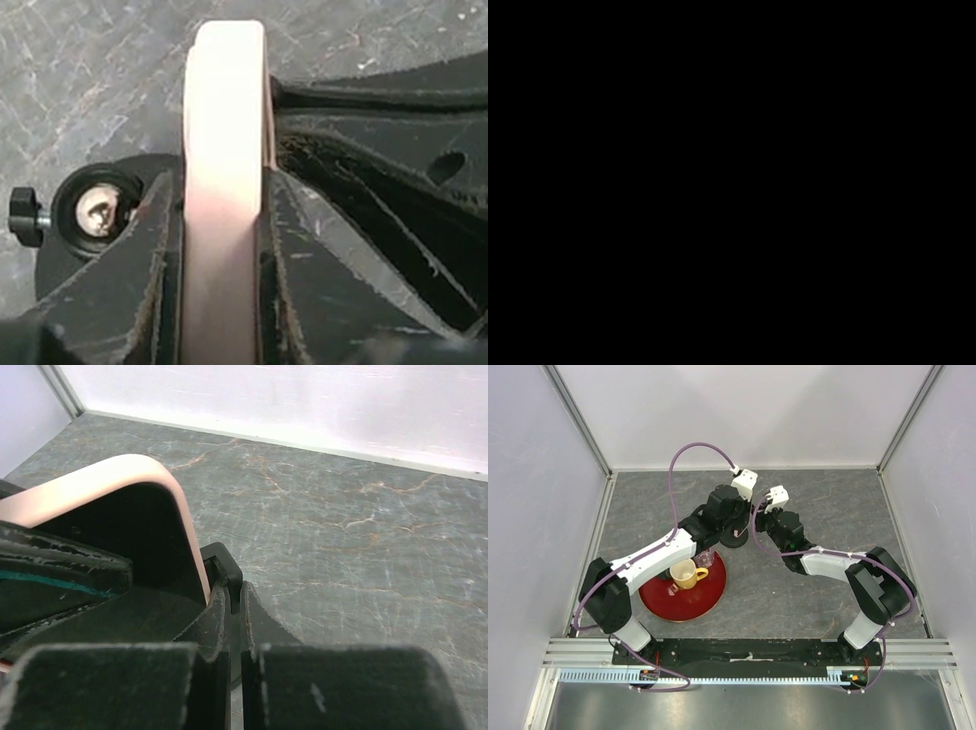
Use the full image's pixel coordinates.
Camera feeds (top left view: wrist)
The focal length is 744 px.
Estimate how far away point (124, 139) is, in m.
0.388
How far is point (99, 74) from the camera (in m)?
0.400
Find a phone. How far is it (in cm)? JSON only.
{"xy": [227, 114], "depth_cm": 12.1}
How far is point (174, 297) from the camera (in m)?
0.097
